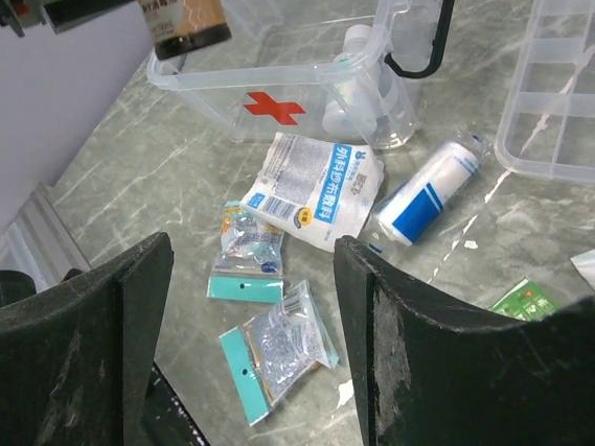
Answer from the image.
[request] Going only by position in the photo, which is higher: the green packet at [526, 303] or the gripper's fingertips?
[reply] The gripper's fingertips are higher in the photo.
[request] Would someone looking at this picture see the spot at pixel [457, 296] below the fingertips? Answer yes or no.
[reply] Yes.
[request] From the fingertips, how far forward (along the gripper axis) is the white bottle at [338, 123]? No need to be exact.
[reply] Along where the gripper points, the separation between its tips and the white bottle at [338, 123] is 18 cm.
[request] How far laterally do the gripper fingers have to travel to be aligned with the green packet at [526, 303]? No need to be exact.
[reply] Taken left-right from the claw, the green packet at [526, 303] is located 16 cm right.
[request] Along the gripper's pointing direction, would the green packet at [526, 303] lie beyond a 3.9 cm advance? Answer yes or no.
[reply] no
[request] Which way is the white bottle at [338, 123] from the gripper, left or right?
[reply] Horizontally, the white bottle at [338, 123] is offset from the gripper to the right.
